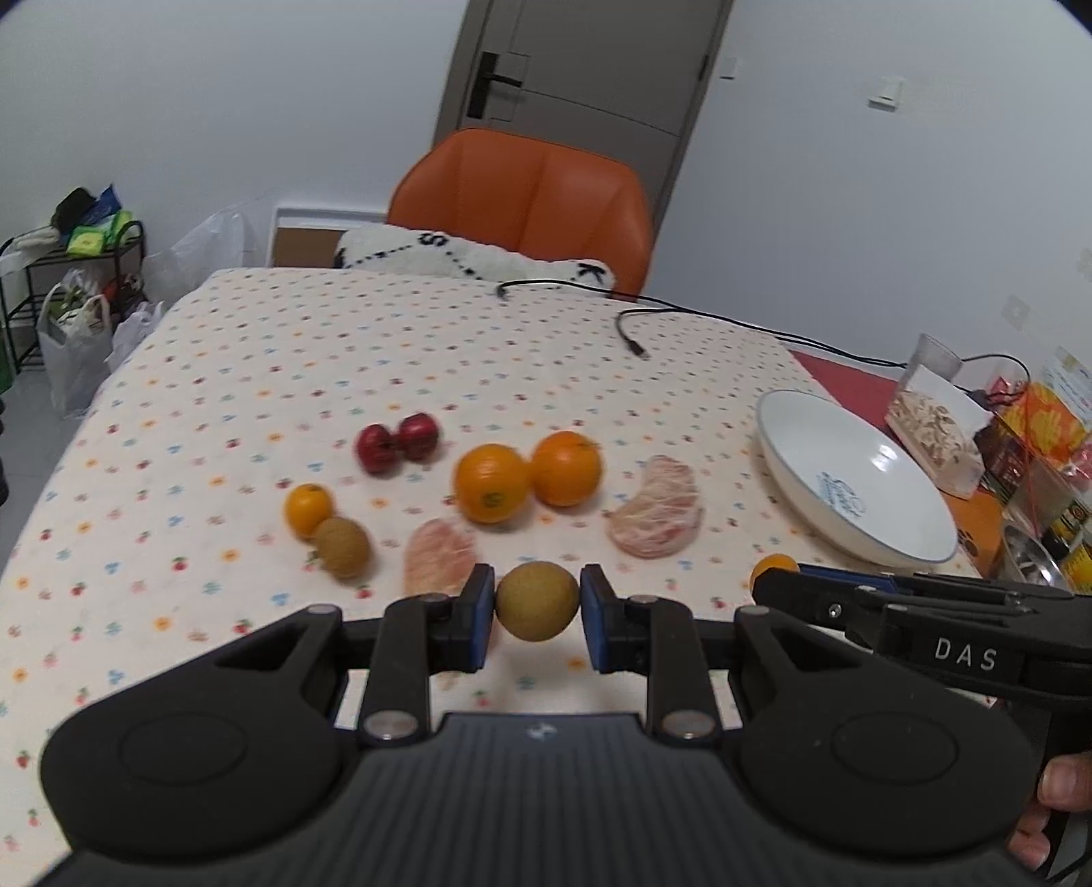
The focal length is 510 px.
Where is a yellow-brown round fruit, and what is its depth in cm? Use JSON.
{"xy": [536, 595], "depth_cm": 14.7}
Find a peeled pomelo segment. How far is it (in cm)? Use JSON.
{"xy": [657, 522], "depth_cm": 26.3}
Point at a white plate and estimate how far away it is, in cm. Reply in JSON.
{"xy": [843, 472], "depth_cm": 39.1}
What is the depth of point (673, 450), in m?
0.358
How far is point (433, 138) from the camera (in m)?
1.377
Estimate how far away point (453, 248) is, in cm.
78.2
